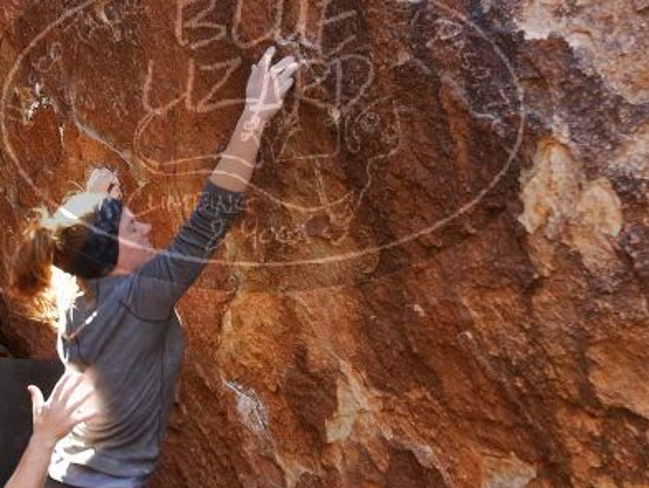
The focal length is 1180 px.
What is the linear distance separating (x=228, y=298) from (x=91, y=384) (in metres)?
0.44

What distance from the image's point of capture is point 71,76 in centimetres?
259

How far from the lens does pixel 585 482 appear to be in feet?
6.74

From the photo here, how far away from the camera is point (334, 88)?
7.16 feet

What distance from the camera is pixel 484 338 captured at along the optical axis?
210 cm

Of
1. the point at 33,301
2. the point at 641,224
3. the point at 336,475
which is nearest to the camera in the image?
the point at 641,224

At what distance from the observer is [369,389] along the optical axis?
227cm

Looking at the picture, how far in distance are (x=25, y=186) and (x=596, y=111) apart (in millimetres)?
1441

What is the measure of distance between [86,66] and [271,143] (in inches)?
20.8

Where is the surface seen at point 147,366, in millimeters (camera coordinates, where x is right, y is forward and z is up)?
(-324, 2139, -224)

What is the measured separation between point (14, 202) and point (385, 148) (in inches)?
43.4

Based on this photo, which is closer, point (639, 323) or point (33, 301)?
point (639, 323)

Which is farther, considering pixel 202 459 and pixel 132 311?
pixel 202 459

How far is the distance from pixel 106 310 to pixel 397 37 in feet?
2.32

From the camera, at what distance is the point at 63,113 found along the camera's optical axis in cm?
264

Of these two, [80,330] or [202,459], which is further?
[202,459]

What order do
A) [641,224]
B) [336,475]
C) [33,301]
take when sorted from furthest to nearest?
[33,301]
[336,475]
[641,224]

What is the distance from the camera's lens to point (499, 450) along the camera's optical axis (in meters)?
2.15

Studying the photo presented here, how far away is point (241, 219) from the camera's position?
238 cm

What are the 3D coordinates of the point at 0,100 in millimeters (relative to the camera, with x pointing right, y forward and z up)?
(-776, 2799, 345)

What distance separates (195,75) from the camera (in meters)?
2.36

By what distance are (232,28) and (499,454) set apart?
95cm

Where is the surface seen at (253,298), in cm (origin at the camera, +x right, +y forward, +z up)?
(-15, 240, -11)
